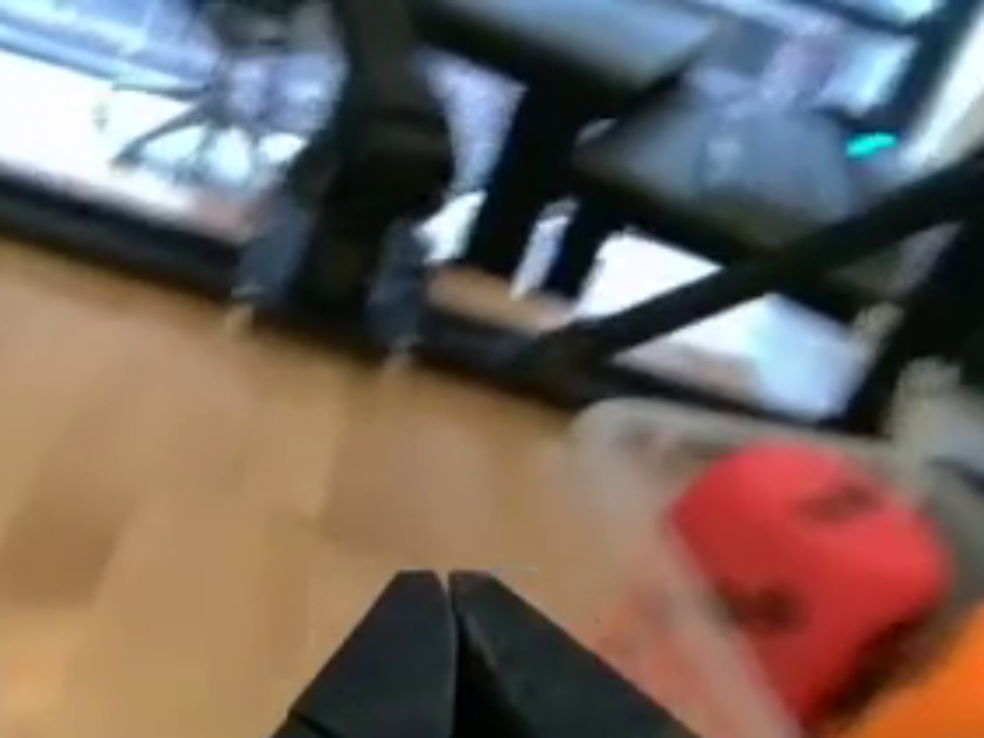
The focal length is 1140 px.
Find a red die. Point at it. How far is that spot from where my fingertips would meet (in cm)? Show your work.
Where the fingertips would meet: at (431, 625), depth ~ 11.0 cm
Red die: at (817, 554), depth ~ 38.6 cm
Ahead = object depth - fingertip depth = 38.6 - 11.0 = 27.6 cm
Right of the fingertips ~ 15.8 cm
Down from the fingertips ~ 2.4 cm
Distance = sqrt(ahead**2 + right**2 + down**2) = sqrt(27.6**2 + 15.8**2 + 2.4**2) = 31.9 cm
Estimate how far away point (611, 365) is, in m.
0.830
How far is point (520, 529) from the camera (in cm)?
67.5
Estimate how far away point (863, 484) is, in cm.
42.6
